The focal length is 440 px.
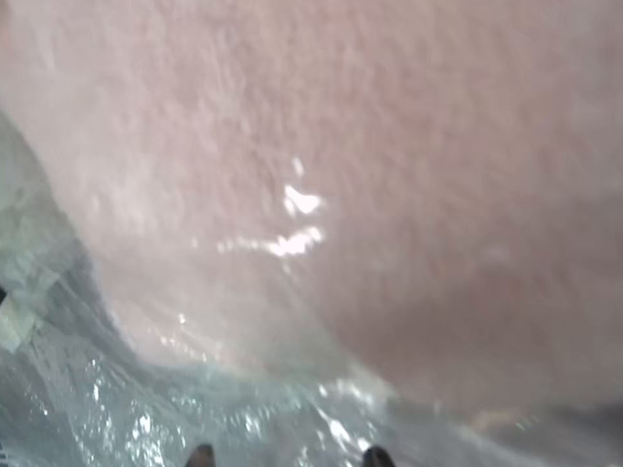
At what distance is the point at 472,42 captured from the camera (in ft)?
0.18

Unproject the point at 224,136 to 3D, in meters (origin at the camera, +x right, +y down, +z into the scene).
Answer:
(-0.015, -0.015, 0.072)

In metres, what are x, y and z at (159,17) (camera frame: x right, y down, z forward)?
(-0.024, -0.032, 0.068)

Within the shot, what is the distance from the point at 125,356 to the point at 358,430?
106mm

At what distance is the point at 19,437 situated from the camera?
325 mm

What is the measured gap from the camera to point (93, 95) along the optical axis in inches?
3.17

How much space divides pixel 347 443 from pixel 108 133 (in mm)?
101

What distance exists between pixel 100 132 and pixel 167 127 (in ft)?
0.06

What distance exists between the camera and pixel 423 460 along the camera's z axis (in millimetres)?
119

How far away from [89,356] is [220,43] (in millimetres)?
182

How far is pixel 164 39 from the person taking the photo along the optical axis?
0.07 meters

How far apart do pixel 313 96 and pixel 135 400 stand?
17.5 cm

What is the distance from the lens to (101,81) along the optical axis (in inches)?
3.07

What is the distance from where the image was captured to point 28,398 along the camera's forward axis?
10.85 inches

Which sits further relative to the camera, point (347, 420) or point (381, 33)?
point (347, 420)

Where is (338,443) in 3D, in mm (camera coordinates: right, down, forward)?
(7, 57, 133)

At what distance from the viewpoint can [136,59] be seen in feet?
0.24

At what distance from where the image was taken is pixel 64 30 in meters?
0.08

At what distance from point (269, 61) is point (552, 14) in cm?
3.6
